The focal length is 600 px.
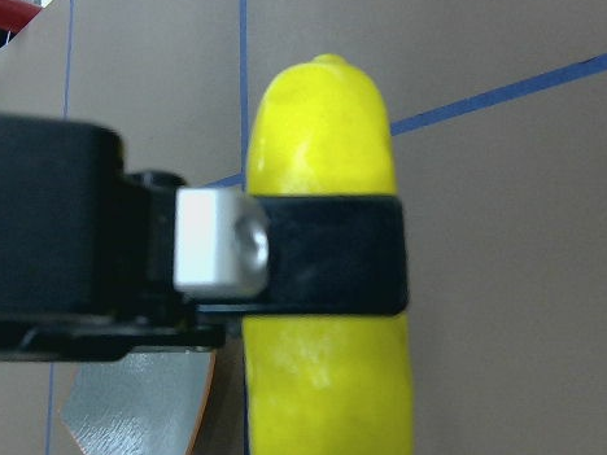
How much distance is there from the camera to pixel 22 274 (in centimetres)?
7.3

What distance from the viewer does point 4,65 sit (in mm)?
1089

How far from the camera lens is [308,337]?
0.115 meters

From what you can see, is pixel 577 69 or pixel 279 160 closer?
pixel 279 160

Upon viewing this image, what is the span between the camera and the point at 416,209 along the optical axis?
16.81 inches

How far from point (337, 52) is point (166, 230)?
0.438m

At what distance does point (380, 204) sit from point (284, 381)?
42mm

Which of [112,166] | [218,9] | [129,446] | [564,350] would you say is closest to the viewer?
[112,166]

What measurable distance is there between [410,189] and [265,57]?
8.56 inches

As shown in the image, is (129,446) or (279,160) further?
(129,446)

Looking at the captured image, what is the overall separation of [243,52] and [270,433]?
0.518 meters

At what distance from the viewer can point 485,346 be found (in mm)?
381

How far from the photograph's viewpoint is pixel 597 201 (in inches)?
13.55

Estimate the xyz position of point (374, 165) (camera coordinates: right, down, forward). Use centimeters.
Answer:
(1.4, -1.2, 11.6)

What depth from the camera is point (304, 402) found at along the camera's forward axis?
0.372 ft

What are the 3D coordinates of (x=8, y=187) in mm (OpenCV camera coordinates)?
(-37, -5, 74)

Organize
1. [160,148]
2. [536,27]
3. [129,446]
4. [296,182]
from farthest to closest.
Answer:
[160,148]
[129,446]
[536,27]
[296,182]

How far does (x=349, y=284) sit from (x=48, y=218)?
0.045m

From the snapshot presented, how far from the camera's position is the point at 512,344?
0.369 metres

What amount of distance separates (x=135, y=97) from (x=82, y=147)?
69.0 cm

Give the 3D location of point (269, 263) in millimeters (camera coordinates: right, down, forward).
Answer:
(-5, 6, 93)

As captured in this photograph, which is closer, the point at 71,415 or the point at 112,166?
the point at 112,166

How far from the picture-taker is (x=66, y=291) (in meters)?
0.074
